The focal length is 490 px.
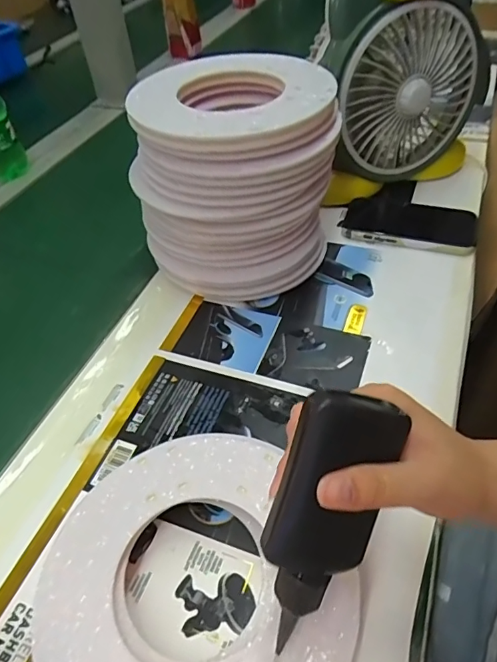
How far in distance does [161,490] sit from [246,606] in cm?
9.5

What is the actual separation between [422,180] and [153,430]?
0.49 m

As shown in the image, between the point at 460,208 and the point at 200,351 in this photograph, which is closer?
the point at 200,351

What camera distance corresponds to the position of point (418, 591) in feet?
1.04

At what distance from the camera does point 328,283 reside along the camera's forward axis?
0.54 metres

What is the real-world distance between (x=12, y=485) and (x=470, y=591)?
0.43 metres

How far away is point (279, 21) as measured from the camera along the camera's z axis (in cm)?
139.7

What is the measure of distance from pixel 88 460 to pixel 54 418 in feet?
0.18

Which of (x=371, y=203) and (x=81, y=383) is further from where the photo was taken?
(x=371, y=203)

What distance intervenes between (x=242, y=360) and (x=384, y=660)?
0.854 feet

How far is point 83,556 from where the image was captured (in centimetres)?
31.4

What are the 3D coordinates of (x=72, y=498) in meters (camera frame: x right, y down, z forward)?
(-0.139, 0.132, 0.383)

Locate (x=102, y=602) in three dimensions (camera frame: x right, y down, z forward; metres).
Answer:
(-0.089, 0.165, 0.294)

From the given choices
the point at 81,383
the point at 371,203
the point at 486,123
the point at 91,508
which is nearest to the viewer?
the point at 91,508

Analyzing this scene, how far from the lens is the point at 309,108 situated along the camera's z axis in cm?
42.6

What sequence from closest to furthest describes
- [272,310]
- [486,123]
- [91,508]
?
[91,508] < [272,310] < [486,123]

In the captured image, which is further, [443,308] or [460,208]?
[460,208]

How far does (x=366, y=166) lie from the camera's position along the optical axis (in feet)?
2.01

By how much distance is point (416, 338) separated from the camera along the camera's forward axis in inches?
18.77

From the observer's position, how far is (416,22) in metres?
0.54

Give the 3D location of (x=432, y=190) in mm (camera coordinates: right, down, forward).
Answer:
(239, -183, 630)

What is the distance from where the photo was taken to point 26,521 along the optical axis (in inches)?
14.78

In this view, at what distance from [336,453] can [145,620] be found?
196mm
